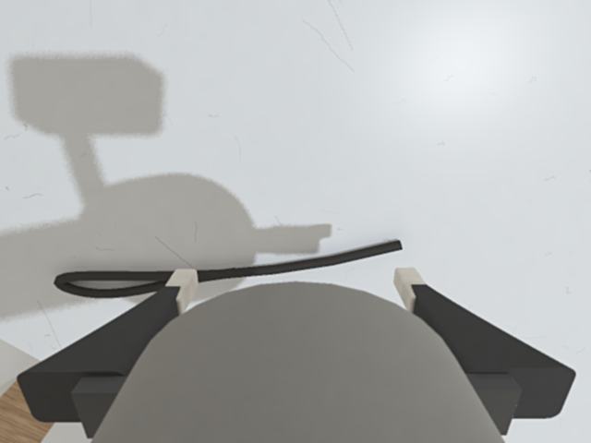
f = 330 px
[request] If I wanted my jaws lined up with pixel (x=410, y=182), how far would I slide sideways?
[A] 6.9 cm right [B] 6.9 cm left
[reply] [A]
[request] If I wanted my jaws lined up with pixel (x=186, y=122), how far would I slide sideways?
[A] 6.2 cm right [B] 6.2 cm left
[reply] [B]
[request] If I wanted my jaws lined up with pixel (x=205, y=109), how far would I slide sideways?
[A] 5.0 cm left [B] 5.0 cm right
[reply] [A]
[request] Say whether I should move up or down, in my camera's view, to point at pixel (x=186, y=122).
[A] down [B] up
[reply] [B]
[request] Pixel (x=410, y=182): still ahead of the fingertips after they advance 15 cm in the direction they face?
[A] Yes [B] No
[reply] [B]
